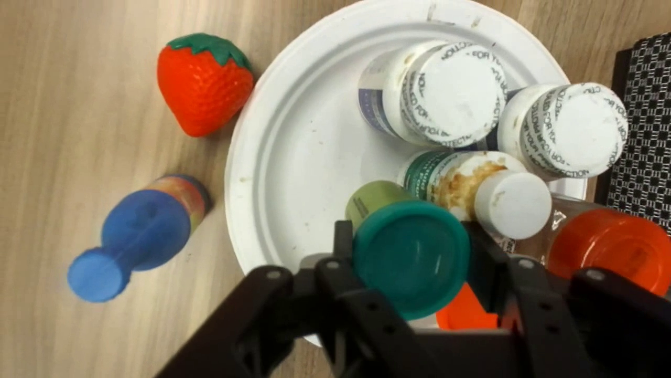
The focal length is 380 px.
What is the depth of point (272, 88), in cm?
19.9
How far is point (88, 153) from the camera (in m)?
0.213
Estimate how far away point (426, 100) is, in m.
0.146
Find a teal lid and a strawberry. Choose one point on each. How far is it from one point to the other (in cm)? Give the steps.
Teal lid: pixel (411, 262), depth ~ 15.9 cm
Strawberry: pixel (205, 84), depth ~ 17.5 cm
Difference across the image ~ 11.9 cm
Depth difference = 17.5 - 15.9 = 1.6 cm
Straight-line distance = sqrt(difference across the image**2 + depth difference**2) = sqrt(11.9**2 + 1.6**2) = 12.0 cm
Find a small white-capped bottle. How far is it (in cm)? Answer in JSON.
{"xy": [511, 205], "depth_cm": 14.8}
